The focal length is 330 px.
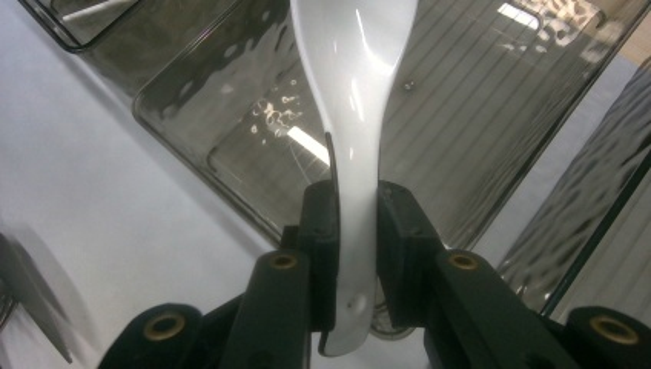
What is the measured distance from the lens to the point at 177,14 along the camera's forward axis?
0.606ft

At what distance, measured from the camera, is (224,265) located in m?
0.205

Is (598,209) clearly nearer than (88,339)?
Yes

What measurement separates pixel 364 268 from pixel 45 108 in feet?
0.917

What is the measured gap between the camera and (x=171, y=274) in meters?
0.206

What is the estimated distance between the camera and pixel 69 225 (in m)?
0.220

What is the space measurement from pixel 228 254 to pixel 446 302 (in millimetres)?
167

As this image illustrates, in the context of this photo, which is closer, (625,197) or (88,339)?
(625,197)

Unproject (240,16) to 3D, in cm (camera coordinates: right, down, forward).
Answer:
(-4.3, -8.6, 17.0)

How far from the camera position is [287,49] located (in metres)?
0.220

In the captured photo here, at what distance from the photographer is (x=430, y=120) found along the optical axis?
21.7 centimetres

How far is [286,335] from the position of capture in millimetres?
51

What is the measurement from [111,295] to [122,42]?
149 mm

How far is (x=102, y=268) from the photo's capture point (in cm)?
21.1

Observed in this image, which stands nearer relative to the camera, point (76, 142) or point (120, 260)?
point (120, 260)

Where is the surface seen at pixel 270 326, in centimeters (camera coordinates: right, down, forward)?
(-0.9, 2.3, 5.3)

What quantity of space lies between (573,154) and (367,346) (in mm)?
172
